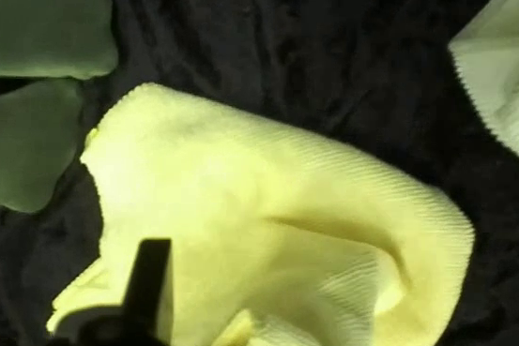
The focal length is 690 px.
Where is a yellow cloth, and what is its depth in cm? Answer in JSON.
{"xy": [324, 246], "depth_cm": 26.4}
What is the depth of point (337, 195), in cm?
27.0
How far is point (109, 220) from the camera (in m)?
0.30
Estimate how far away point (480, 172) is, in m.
0.28
